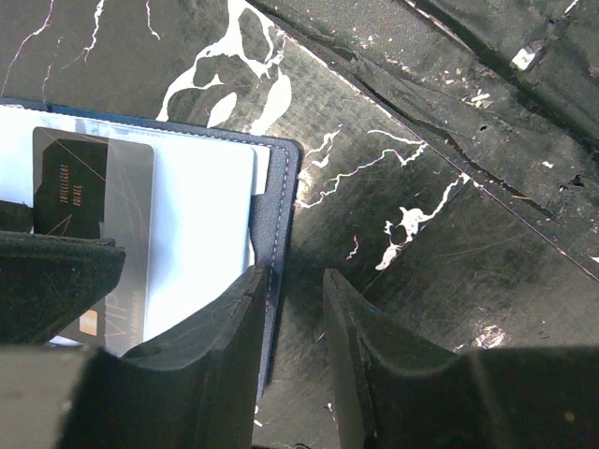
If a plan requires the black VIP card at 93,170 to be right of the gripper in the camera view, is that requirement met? no
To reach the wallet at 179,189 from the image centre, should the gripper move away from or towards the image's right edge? away from
